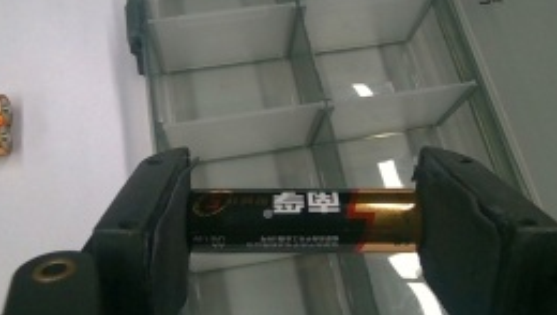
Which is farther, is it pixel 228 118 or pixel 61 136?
pixel 61 136

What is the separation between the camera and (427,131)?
22.5 centimetres

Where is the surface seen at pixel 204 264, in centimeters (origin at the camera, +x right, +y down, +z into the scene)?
(-3.1, 4.5, 19.6)

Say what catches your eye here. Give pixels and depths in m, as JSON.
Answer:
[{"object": "box", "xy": [238, 35], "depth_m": 0.208}]

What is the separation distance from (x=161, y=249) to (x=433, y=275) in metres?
0.048

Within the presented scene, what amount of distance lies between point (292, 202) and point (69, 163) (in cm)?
15.7

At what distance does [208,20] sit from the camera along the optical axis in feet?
0.634

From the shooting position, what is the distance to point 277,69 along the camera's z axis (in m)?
0.231

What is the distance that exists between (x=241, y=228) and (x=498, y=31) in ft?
0.717

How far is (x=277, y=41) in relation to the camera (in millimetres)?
218

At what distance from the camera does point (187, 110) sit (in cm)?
22.1

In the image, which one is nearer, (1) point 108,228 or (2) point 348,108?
(1) point 108,228

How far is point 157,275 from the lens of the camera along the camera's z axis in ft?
0.226

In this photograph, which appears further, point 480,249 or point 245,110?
point 245,110

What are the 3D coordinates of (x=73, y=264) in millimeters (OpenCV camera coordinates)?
(-28, 15, 63)

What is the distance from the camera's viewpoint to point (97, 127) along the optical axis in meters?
0.215

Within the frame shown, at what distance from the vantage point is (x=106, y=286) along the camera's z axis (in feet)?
0.216

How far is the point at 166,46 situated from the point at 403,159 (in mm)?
120
